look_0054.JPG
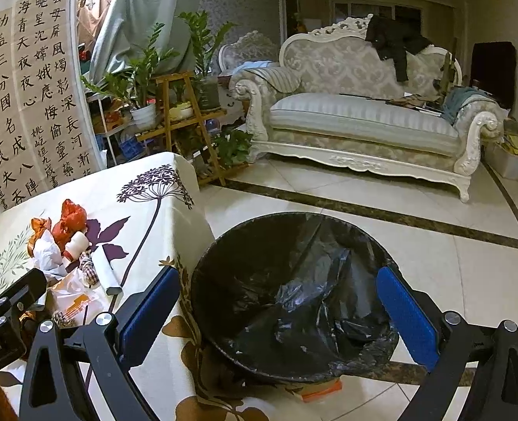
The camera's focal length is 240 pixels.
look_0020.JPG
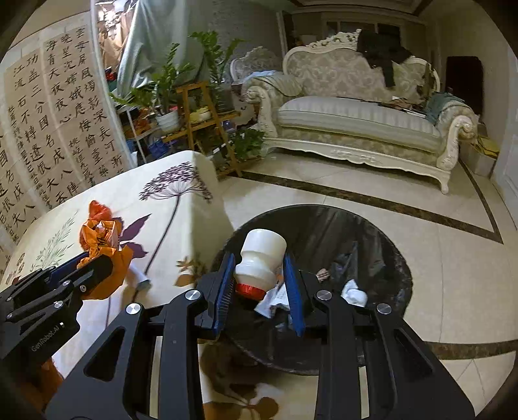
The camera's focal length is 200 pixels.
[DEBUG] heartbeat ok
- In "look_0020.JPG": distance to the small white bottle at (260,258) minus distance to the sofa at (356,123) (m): -1.033
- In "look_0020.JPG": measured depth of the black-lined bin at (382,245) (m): 0.262
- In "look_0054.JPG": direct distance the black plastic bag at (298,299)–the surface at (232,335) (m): 0.124
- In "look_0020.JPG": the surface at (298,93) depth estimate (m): 1.624
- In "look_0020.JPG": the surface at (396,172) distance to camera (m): 1.291
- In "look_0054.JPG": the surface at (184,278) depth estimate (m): 0.258
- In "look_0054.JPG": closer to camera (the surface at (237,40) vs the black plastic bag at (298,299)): black plastic bag at (298,299)
